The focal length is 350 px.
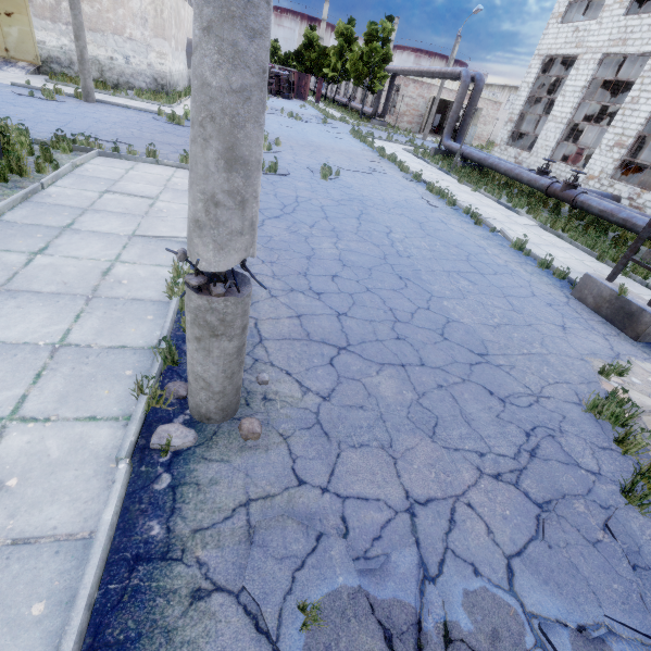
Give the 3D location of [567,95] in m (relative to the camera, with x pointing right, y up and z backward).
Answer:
(13.93, 13.24, -19.99)

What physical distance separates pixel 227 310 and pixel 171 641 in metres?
2.09

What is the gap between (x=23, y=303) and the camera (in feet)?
13.6

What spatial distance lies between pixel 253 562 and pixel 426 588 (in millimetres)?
1294

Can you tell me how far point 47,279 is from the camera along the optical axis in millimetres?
4606

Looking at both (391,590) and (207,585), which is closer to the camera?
(207,585)

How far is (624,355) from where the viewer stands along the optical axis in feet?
20.4

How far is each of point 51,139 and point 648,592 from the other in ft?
43.9

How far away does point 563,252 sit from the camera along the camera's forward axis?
11094mm

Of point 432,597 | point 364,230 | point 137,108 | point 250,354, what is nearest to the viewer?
point 432,597

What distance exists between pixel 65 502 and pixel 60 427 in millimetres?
726

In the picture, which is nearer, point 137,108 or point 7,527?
point 7,527

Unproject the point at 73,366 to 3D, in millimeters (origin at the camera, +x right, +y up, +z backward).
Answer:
(-2581, -423, -3551)

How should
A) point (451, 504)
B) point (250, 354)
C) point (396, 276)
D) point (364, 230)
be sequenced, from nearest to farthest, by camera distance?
point (451, 504) < point (250, 354) < point (396, 276) < point (364, 230)

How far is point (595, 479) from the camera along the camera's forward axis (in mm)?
3767

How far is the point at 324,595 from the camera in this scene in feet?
7.85

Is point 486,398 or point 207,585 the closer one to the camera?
point 207,585

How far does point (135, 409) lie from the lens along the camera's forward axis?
314 centimetres

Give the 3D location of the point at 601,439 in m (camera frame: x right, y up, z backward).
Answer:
(3.41, -1.41, -4.31)

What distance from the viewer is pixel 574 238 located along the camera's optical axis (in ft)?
40.5

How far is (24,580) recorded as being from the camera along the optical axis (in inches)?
84.9

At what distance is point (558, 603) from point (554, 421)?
2249 millimetres

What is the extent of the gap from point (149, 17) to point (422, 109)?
102ft
